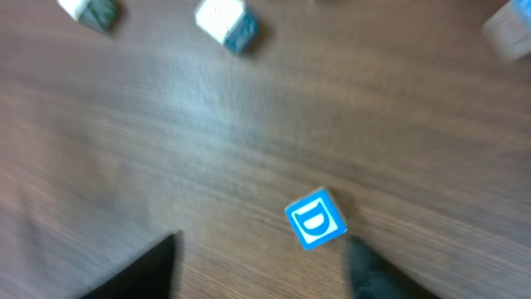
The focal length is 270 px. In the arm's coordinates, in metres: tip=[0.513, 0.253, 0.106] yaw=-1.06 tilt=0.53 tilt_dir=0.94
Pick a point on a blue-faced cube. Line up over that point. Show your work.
Blue-faced cube: pixel (314, 215)
Where the gripper would land: (296, 206)
Gap right in the picture ~ 0.012 m
Gap up in the picture ~ -0.005 m
Picture right, in the arm's axes = (cos(yaw), sin(yaw)) = (cos(-1.06), sin(-1.06)) = (0.489, -0.872)
Picture up, in the arm's axes = (-sin(yaw), cos(yaw)) = (0.872, 0.489)
Move = gap right * picture right + gap up * picture up = 0.012 * (0.489, -0.872) + (-0.005) * (0.872, 0.489) = (0.002, -0.013) m
Goal = tip + move = (0.513, 0.253) + (0.002, -0.013) = (0.515, 0.240) m
Length of the move = sqrt(0.002**2 + (-0.013)**2) = 0.013 m
Already lined up (within 0.02 m)? 0.013 < 0.02, so yes
